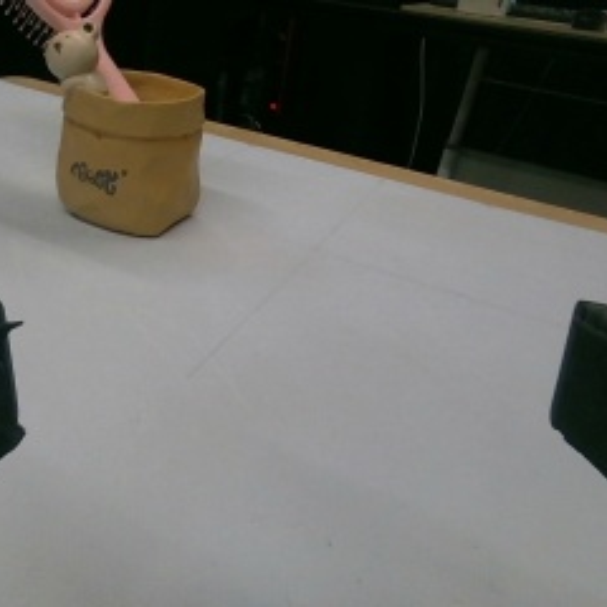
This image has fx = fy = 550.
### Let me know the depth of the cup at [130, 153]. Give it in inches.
~11.4 inches

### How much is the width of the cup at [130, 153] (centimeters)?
~7.8 centimeters

